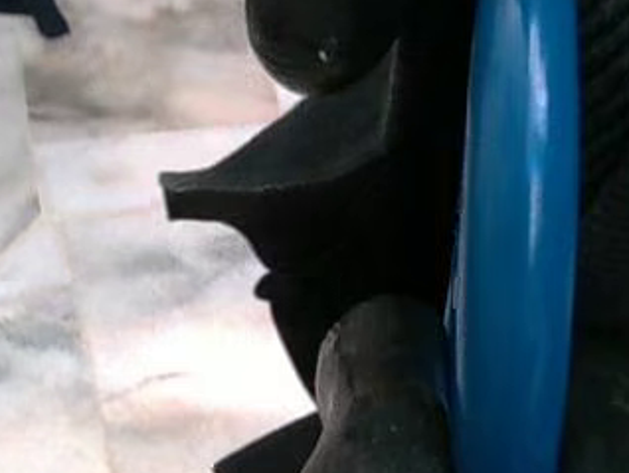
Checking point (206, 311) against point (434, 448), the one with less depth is point (434, 448).
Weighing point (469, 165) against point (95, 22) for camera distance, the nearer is point (469, 165).
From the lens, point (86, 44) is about 117.4 cm away.
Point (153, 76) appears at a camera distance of 113.5 cm.
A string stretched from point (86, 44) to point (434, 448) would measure 118.8 cm.
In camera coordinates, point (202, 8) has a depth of 120.3 cm.
